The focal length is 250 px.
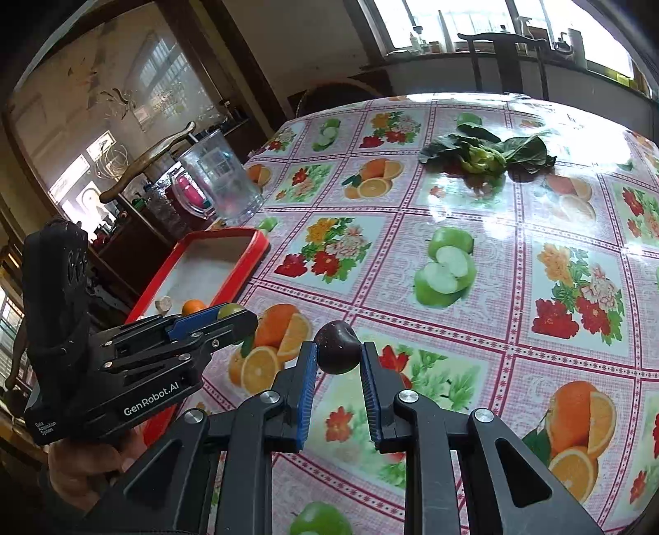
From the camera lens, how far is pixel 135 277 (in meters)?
0.978

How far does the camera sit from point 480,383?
131 millimetres

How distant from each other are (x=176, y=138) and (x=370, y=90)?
1.189m

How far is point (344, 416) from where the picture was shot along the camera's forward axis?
5.96 inches

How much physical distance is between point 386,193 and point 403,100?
239 mm

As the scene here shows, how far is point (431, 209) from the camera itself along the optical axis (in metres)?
0.240

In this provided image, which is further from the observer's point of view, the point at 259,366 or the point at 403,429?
the point at 259,366

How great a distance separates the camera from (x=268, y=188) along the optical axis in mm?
422

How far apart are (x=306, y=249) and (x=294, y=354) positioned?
12.2 cm

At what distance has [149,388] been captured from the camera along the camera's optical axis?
3.28 inches

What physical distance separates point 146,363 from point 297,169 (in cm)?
39.2

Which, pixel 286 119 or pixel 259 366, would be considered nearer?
pixel 259 366

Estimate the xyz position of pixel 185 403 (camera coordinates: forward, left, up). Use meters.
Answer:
(0.201, 0.151, -0.121)

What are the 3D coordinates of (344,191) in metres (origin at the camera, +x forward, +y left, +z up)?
(0.320, -0.011, 0.121)

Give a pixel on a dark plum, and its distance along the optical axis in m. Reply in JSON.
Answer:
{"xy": [336, 347], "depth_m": 0.122}

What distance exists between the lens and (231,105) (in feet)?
4.006

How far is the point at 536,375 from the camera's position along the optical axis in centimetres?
11.6

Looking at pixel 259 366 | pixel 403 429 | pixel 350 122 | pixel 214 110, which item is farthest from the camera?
pixel 214 110
